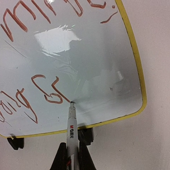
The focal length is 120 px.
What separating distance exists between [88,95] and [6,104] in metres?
0.128

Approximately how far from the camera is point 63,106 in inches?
6.00

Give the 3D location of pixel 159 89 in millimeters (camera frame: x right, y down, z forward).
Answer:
(121, 6, 173)

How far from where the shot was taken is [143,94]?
13.7cm

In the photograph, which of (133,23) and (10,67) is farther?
(133,23)

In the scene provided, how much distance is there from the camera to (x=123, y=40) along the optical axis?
0.353 ft

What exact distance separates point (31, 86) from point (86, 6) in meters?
0.110

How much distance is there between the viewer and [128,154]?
5.99 inches

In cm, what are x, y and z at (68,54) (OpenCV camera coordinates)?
(-1.6, -3.1, 11.9)

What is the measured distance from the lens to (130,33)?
0.103 metres

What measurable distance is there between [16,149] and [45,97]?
153 millimetres

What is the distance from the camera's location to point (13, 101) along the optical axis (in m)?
0.157

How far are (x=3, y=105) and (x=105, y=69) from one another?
6.43 inches

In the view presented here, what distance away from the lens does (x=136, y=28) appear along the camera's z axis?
0.771 feet

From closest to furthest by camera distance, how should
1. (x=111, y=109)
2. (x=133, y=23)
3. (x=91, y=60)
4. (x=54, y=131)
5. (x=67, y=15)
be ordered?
1. (x=67, y=15)
2. (x=91, y=60)
3. (x=111, y=109)
4. (x=54, y=131)
5. (x=133, y=23)

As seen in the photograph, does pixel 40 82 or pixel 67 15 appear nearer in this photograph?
pixel 67 15

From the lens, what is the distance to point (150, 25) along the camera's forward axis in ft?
0.738
